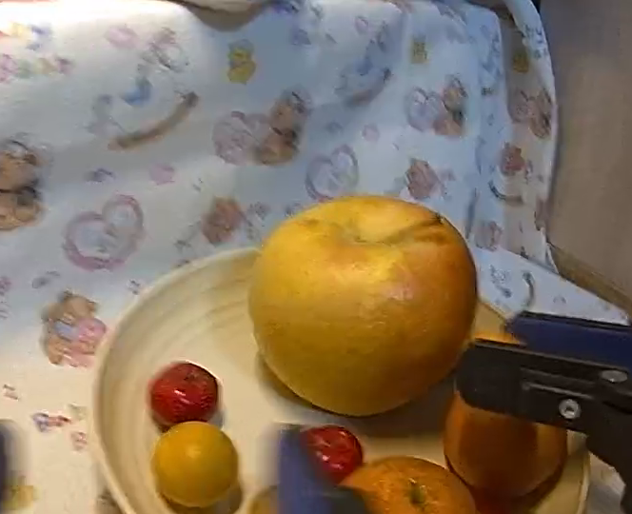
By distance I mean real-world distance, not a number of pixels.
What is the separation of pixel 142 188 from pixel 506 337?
0.500ft

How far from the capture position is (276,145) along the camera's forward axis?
0.906ft

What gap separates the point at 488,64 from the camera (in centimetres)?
37.8

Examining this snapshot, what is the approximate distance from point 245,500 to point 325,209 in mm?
110

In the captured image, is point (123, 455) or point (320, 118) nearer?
point (123, 455)

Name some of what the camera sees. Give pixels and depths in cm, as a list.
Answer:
- apple (365,305): 19.0 cm
- plate (129,409): 20.1 cm

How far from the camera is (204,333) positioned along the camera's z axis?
9.76 inches

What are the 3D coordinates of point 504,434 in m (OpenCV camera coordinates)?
(0.069, 0.059, 0.192)

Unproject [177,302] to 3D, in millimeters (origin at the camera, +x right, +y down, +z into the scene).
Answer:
(-60, 20, 247)

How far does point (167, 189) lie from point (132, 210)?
1.8 centimetres

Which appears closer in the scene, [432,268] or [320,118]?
[432,268]

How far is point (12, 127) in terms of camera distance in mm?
177

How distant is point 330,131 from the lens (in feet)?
0.99

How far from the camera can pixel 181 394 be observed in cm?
19.9

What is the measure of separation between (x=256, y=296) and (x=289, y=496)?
0.12m

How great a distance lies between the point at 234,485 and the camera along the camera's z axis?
0.600 ft

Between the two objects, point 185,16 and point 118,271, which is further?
point 118,271

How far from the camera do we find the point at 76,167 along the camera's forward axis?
0.670ft
